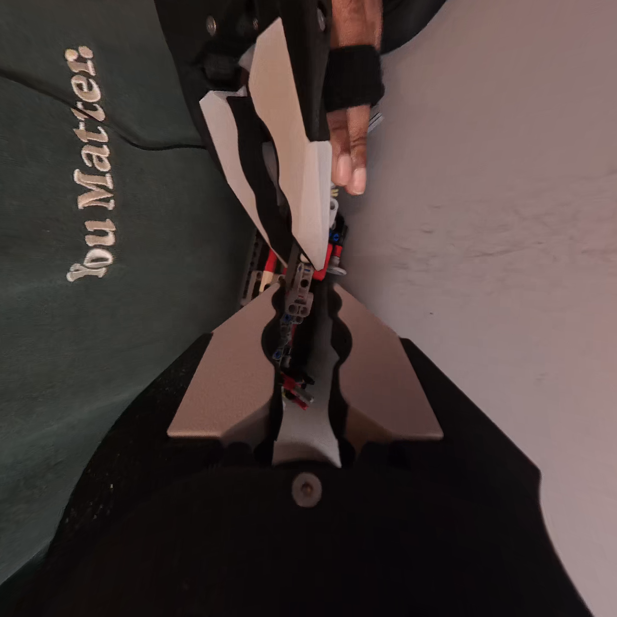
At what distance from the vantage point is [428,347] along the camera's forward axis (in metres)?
0.16

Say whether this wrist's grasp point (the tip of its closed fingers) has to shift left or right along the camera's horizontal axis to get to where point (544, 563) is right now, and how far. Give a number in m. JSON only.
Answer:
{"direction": "right", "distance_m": 0.040}

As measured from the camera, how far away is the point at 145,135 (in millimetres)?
154

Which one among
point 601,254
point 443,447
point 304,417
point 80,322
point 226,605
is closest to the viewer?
point 226,605

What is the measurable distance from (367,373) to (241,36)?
0.495 ft

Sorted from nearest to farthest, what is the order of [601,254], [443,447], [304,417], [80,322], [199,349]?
[443,447] → [199,349] → [601,254] → [80,322] → [304,417]

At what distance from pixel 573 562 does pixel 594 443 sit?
53mm

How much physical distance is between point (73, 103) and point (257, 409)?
0.18 meters

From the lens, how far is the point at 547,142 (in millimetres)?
129

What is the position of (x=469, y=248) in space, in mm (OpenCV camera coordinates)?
(93, -34, 149)

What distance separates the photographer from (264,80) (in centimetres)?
10.9

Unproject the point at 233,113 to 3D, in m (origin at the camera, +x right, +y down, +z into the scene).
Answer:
(-0.037, -0.098, 0.130)

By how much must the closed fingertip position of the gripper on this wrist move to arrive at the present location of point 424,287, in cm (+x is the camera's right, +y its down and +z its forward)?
(7.3, 0.1, 1.2)

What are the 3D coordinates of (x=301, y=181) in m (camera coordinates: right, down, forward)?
(-0.003, -0.059, 0.120)

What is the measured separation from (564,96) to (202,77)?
179 mm

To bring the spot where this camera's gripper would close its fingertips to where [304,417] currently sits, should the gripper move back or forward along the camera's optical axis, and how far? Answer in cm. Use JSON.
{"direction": "forward", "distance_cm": 7.1}

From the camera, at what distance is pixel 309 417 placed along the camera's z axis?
8.63 inches

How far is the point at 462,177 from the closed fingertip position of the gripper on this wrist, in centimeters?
11.1

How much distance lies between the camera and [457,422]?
6.6 cm

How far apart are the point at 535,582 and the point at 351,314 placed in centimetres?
7.9

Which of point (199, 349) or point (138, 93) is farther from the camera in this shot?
point (138, 93)

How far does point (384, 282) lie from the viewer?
0.18 meters

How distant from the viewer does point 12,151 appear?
0.12 metres

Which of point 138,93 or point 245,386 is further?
point 138,93

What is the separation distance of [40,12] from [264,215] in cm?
14.0

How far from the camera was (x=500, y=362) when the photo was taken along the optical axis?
5.33 inches
